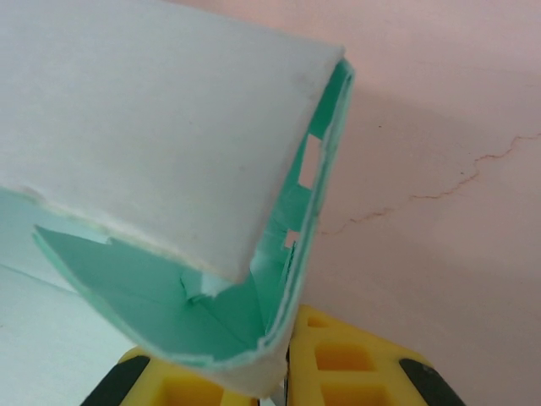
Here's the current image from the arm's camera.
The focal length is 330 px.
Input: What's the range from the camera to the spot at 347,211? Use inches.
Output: 5.6 inches
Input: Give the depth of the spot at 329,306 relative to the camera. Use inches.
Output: 5.1 inches
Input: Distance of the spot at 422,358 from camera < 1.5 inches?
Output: no
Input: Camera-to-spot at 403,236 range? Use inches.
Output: 5.4 inches
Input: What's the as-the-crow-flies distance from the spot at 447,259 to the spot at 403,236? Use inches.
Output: 0.7 inches
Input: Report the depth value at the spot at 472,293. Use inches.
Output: 5.0 inches
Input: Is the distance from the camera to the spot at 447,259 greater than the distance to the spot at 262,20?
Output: no
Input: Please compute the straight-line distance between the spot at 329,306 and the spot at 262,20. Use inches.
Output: 6.2 inches
